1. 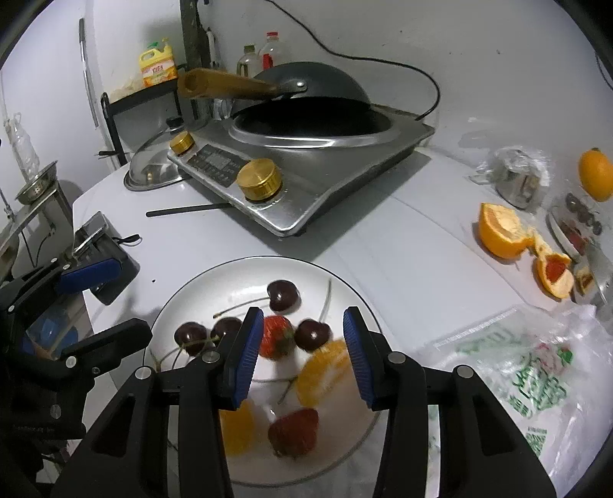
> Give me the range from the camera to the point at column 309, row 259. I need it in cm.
25.1 centimeters
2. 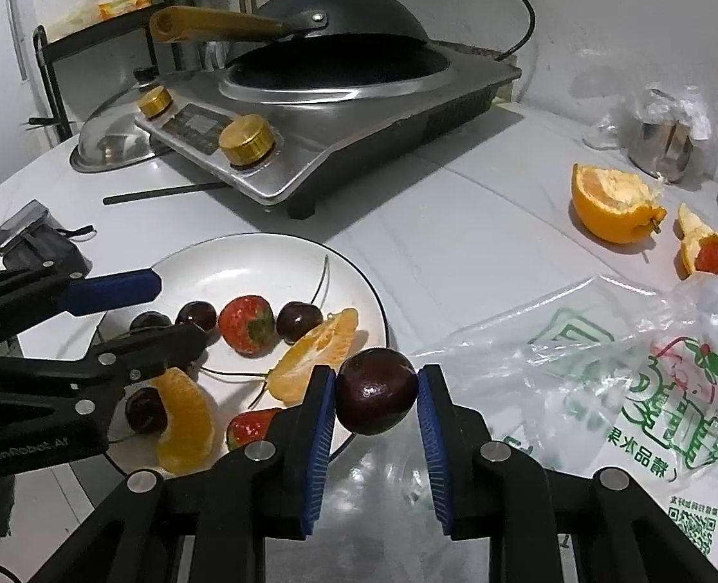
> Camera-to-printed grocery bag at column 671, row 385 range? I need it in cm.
18.8 centimeters
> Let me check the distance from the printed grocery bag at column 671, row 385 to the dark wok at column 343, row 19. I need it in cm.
48.4 centimeters
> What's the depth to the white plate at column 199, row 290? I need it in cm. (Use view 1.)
19.4 centimeters
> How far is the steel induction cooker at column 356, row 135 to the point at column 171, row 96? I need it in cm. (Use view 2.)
28.5 centimeters
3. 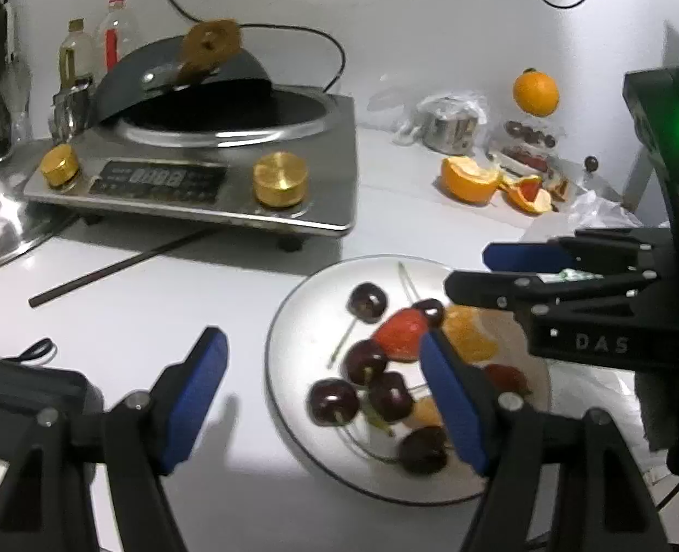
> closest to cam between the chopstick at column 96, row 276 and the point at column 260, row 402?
The point at column 260, row 402
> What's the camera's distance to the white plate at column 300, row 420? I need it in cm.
16.5 centimeters
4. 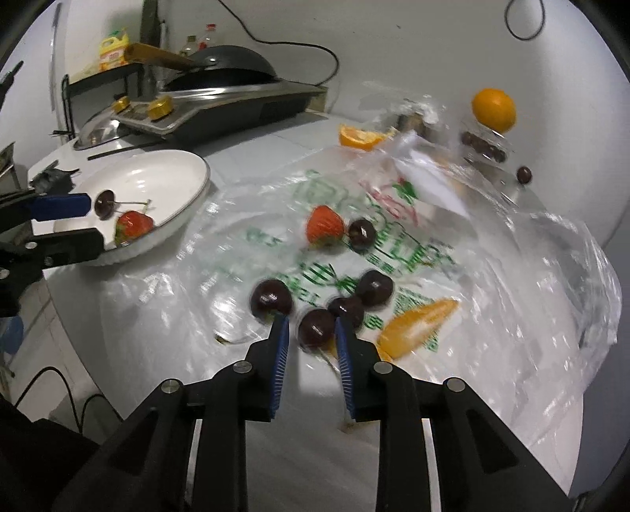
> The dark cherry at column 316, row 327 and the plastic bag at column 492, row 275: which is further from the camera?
The plastic bag
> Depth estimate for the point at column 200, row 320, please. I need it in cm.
14.3 centimeters
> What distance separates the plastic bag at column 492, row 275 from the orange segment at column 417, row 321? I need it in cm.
8.9 centimeters
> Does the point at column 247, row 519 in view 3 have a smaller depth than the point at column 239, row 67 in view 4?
Yes
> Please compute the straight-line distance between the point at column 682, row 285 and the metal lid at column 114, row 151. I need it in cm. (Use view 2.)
67.2 centimeters
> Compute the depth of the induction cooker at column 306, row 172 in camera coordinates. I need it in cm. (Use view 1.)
22.6 centimeters
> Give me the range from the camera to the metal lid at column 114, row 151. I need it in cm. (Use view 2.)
49.5 centimeters
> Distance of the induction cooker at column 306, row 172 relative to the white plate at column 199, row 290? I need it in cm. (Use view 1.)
15.2 centimeters
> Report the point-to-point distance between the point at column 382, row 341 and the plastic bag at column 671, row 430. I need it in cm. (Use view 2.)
19.1 centimeters
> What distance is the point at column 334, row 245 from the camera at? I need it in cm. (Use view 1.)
26.4 centimeters
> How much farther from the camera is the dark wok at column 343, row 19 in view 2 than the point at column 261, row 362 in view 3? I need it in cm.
17.5 centimeters
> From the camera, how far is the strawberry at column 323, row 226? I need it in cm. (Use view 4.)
18.8 centimeters
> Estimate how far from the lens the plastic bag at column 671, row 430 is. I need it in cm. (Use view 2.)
17.6 centimeters
